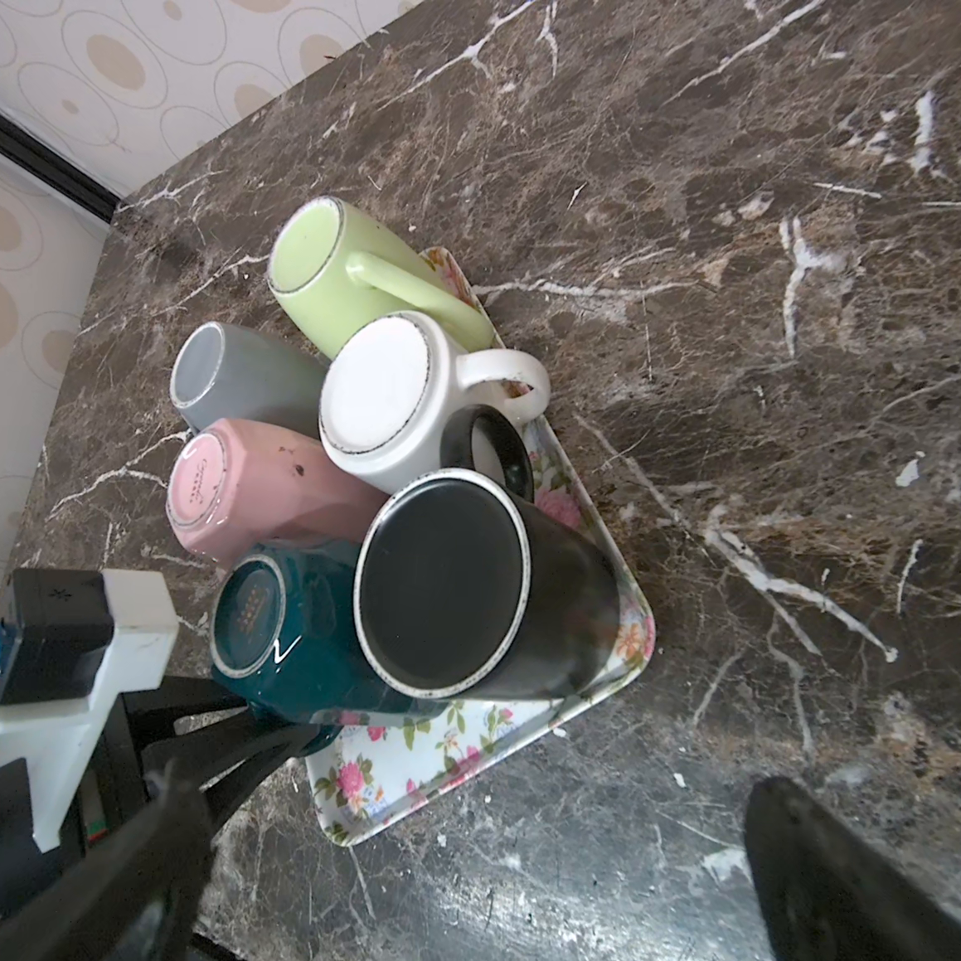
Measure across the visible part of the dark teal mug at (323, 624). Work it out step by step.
Real span ≈ 7.3 cm
Edge pixels: (319, 546), (329, 724)
Span in pixels = √((329 - 319)² + (724 - 546)²) = 178 px
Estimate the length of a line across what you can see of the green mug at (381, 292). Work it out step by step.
Real span ≈ 7.4 cm
Edge pixels: (324, 354), (417, 254)
Span in pixels = √((417 - 324)² + (354 - 254)²) = 137 px
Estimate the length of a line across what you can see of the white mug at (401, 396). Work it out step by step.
Real span ≈ 9.9 cm
Edge pixels: (320, 437), (499, 349)
Span in pixels = √((499 - 320)² + (437 - 349)²) = 199 px
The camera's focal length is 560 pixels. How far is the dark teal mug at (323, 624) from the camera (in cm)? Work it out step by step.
Depth = focal length × real span / span in pixels = 560 × 7.3 / 178 = 23.0 cm
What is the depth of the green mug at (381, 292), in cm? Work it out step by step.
Depth = focal length × real span / span in pixels = 560 × 7.4 / 137 = 30.2 cm
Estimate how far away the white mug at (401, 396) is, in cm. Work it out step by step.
Depth = focal length × real span / span in pixels = 560 × 9.9 / 199 = 27.9 cm
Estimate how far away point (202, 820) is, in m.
0.094
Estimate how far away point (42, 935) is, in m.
0.062
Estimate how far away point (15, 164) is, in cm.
73.2
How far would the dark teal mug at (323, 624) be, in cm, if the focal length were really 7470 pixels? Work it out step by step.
Depth = focal length × real span / span in pixels = 7470 × 7.3 / 178 = 306.4 cm
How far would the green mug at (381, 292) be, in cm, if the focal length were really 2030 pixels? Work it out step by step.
Depth = focal length × real span / span in pixels = 2030 × 7.4 / 137 = 109.6 cm
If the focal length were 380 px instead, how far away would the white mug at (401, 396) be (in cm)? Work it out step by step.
Depth = focal length × real span / span in pixels = 380 × 9.9 / 199 = 18.9 cm
